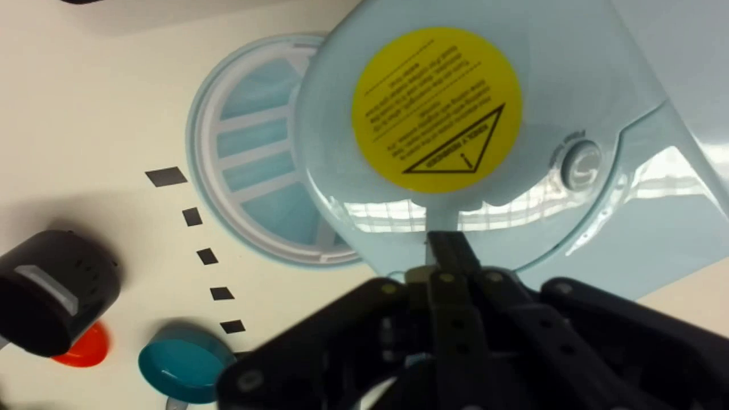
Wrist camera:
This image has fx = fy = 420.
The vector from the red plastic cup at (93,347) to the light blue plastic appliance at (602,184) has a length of sixty centimetres.
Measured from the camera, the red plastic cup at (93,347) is fifty-three centimetres away.
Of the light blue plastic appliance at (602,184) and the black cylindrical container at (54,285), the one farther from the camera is the black cylindrical container.
